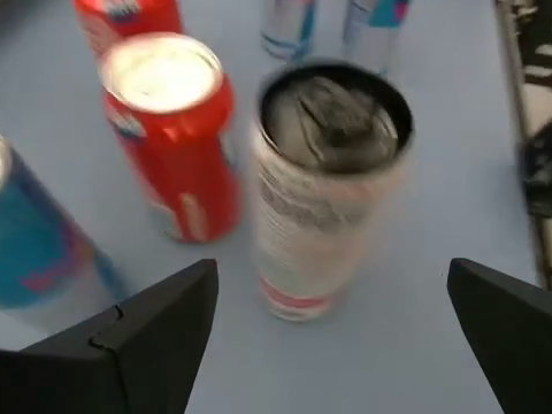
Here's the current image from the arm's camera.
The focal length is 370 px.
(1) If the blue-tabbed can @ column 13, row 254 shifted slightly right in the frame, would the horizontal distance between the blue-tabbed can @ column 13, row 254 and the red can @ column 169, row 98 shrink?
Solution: yes
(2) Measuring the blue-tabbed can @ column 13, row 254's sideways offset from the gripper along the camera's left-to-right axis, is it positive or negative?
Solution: negative
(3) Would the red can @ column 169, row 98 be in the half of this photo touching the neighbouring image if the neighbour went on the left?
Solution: yes
